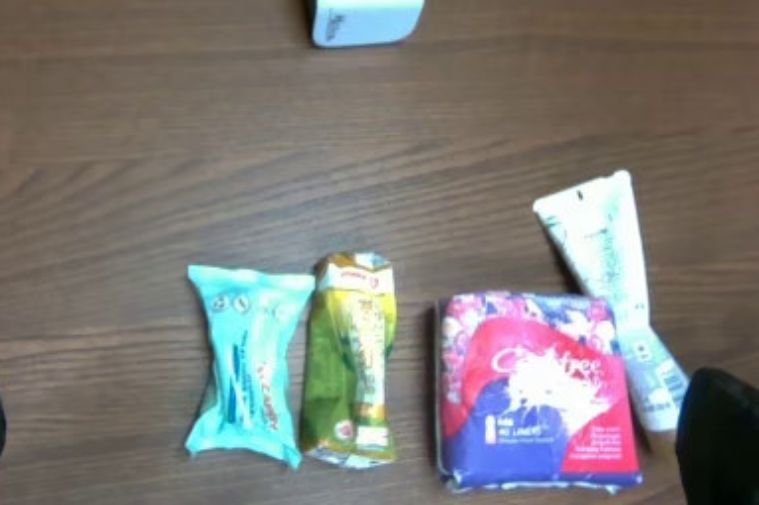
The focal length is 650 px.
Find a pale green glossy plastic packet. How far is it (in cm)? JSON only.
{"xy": [254, 302], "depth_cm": 43.7}
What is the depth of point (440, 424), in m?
0.427
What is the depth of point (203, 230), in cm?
47.7
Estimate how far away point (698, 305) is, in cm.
53.0
